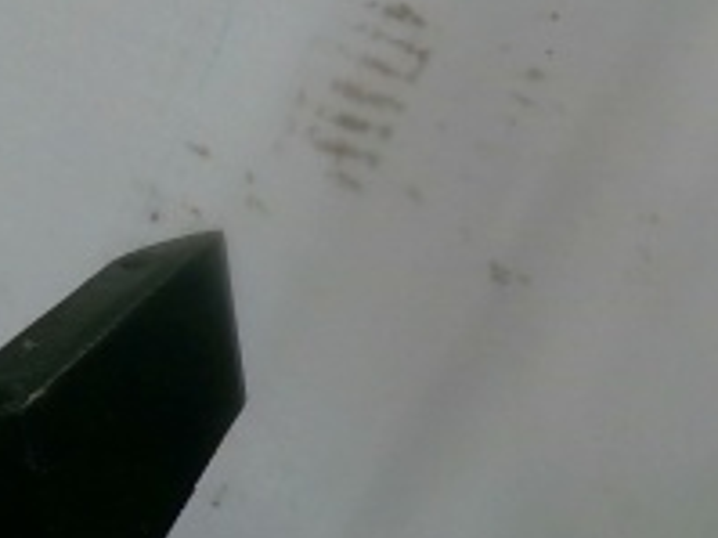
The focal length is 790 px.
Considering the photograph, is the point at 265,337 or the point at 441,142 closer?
the point at 441,142

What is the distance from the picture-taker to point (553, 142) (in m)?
0.28

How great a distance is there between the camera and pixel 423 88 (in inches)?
11.59

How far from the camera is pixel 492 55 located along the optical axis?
0.941ft

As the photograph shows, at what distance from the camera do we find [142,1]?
0.32 meters

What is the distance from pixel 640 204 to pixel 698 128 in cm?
3.5

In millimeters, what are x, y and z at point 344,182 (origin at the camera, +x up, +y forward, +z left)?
(33, 305, 4)

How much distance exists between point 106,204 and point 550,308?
180 millimetres

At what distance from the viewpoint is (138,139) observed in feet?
1.07

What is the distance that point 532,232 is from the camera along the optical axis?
286mm

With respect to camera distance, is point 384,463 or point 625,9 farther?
point 384,463

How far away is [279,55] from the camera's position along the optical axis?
309mm

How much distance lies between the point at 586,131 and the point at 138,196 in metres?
0.18

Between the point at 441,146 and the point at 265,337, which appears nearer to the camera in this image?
the point at 441,146

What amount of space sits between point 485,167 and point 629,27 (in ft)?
0.24

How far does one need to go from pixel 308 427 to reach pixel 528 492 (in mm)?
88

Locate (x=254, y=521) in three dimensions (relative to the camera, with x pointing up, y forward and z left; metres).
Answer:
(-0.099, 0.321, 0.039)

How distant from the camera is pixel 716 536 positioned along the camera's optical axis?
27.4 cm

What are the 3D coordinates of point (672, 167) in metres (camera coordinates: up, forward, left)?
(0.037, 0.271, -0.114)

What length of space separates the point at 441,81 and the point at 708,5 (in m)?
0.10

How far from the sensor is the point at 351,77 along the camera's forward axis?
0.990 feet
